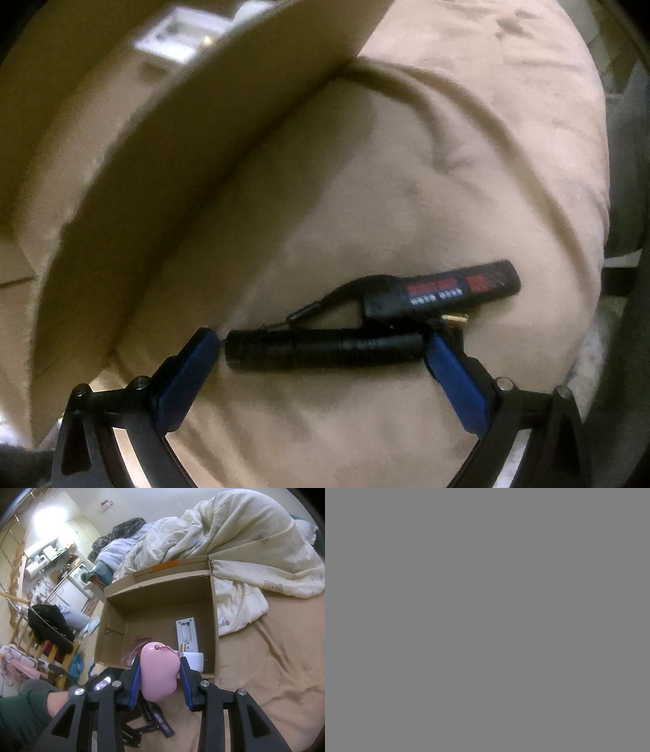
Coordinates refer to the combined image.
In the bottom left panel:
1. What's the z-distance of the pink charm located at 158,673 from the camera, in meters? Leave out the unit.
0.111
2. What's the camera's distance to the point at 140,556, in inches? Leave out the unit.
18.2
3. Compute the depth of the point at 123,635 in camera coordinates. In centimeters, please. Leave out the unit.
38.7
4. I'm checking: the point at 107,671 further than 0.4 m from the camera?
no
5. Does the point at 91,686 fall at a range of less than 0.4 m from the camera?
yes
